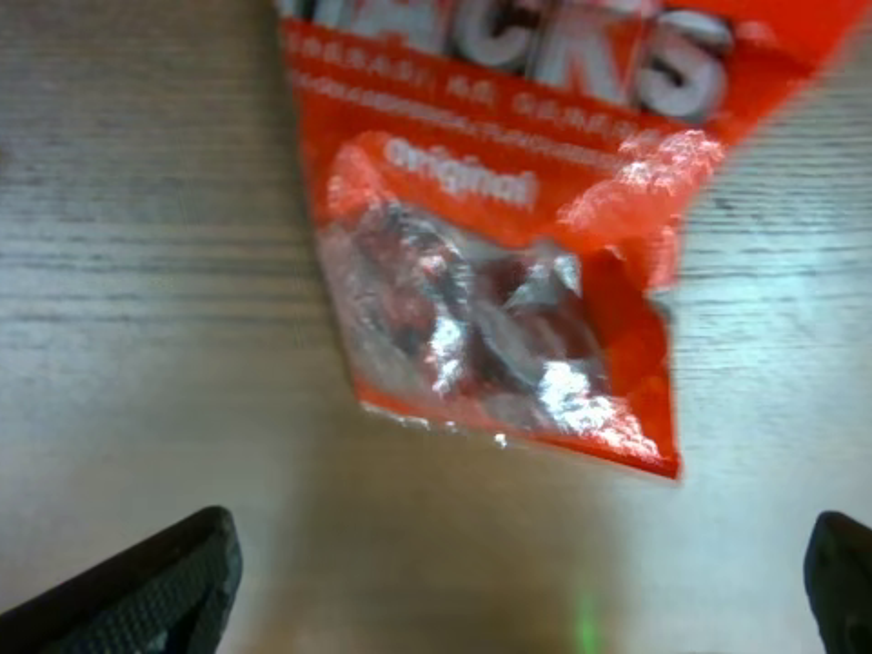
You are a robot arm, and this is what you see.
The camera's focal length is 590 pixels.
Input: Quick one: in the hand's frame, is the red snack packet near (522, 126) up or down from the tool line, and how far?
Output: 55 millimeters up.
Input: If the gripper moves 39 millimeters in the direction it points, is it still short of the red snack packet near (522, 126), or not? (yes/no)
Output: Yes.
